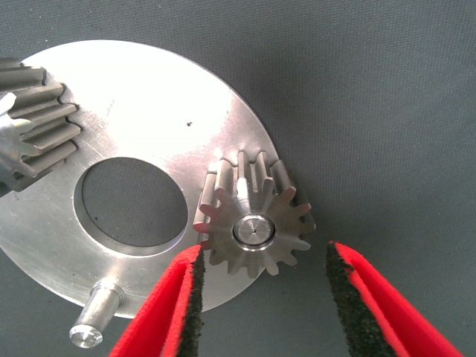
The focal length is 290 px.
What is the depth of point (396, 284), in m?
0.151
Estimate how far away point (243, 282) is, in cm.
14.6
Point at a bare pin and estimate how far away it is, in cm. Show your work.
Pixel: (97, 324)
Opposite edges: (84, 307), (109, 321)
Span in the image = √((109 − 84)² + (321 − 307)²) = 29 px
Real span ≈ 1.3 cm
Distance from the camera = focal length × real span / span in the image = 290 × 1.3 / 29 = 13.0 cm
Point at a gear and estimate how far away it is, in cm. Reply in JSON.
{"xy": [253, 222], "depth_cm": 9.9}
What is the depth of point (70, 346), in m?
0.174
